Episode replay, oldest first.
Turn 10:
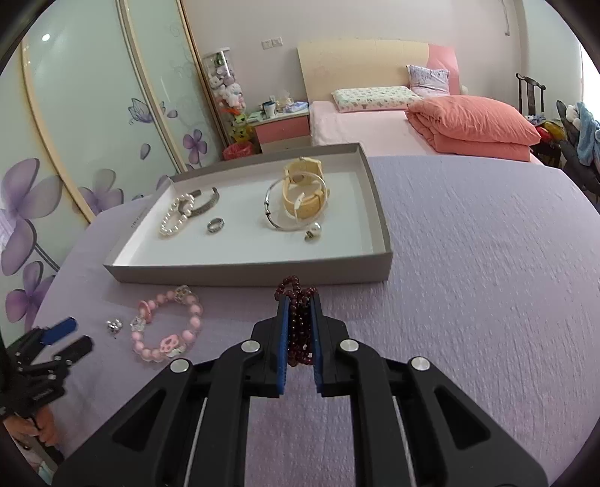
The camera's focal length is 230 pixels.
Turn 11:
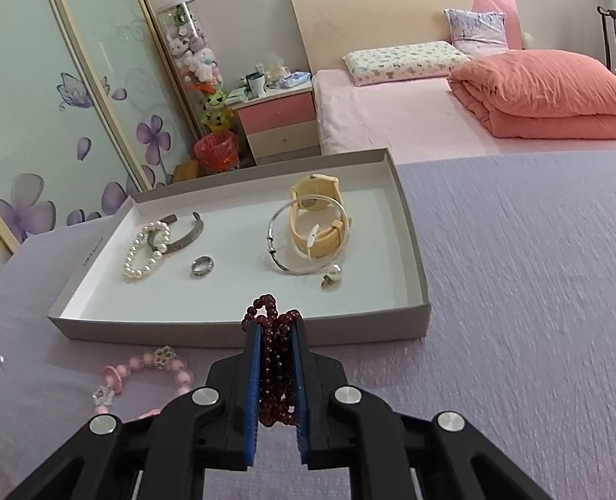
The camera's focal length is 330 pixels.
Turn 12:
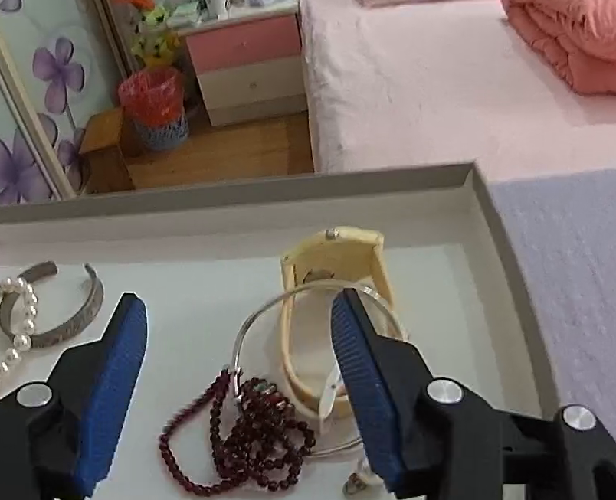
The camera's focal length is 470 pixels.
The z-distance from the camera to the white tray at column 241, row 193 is 26.0 cm.
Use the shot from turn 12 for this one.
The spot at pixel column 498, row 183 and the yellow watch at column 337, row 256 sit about 13.2 cm from each other.
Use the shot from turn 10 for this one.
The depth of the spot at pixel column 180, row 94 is 132.3 cm.
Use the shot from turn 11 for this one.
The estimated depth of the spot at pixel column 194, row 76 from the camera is 176.8 cm.
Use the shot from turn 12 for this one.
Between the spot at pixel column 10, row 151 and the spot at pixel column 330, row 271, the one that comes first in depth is the spot at pixel column 330, row 271.
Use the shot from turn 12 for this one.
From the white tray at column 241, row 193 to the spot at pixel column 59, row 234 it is 12.8 cm.
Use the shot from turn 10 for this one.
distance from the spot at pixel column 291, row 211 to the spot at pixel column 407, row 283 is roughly 13.7 cm
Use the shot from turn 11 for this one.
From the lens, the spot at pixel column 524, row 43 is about 158.1 cm away.
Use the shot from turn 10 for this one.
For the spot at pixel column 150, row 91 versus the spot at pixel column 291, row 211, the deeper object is the spot at pixel column 150, row 91.
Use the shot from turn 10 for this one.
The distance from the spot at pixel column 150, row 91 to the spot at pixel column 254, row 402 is 162.0 cm.
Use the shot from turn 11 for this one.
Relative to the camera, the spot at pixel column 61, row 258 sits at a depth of 39.1 cm.
